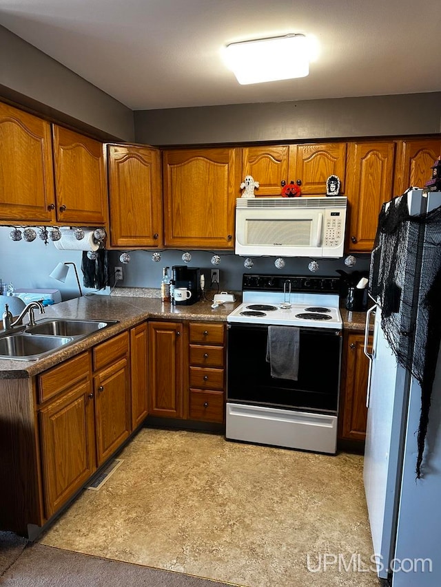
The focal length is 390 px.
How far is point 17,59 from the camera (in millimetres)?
1913

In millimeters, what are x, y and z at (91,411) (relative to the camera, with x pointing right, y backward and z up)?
(-724, -2178, -664)

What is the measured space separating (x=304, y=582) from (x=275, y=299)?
6.21ft

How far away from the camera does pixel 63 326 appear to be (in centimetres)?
252

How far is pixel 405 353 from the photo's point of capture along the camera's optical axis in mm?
1457

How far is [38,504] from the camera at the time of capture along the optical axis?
1.79 m

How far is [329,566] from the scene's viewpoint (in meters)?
1.75

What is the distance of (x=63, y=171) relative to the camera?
245cm

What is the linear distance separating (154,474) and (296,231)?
187 cm

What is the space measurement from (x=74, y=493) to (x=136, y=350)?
932 millimetres

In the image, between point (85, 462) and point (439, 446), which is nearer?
point (439, 446)

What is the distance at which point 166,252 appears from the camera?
337 cm

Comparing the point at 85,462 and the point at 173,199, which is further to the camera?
the point at 173,199

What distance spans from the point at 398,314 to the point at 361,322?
3.54ft

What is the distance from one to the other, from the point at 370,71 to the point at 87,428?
2600mm

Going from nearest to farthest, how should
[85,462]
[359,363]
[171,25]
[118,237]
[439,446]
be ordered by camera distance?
[439,446] → [171,25] → [85,462] → [359,363] → [118,237]

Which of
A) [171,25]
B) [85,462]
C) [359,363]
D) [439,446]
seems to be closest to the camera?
[439,446]

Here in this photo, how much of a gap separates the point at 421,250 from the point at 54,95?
6.76 feet

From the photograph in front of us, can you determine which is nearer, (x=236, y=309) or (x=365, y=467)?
(x=365, y=467)

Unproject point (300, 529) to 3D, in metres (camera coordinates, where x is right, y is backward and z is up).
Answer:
(0.41, -1.97, -1.20)

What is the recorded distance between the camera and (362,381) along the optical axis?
2545mm

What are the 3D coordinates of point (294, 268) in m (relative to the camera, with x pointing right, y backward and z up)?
(0.60, -3.16, 0.21)

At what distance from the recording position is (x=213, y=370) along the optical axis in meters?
2.80
